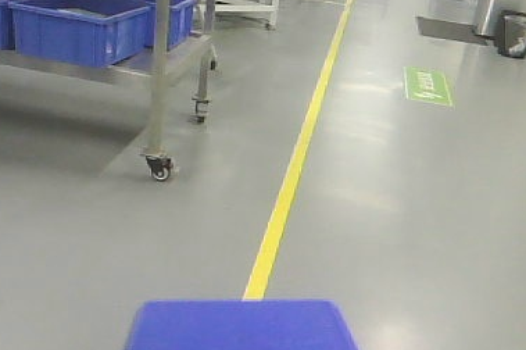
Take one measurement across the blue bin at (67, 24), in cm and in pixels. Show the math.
Physical span ≈ 48.1 cm
Opposite edges: (12, 15), (144, 37)
Apparent span = sqrt((144 - 12)^2 + (37 - 15)^2) = 134 px
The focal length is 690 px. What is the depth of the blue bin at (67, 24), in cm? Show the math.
Distance from the camera = focal length * physical span / apparent span = 690 * 48.1 / 134 = 247.7 cm
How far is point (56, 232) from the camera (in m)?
2.128
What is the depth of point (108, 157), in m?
2.672
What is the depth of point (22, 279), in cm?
188.4
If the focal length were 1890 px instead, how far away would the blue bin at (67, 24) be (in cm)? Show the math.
Distance from the camera = focal length * physical span / apparent span = 1890 * 48.1 / 134 = 678.4 cm
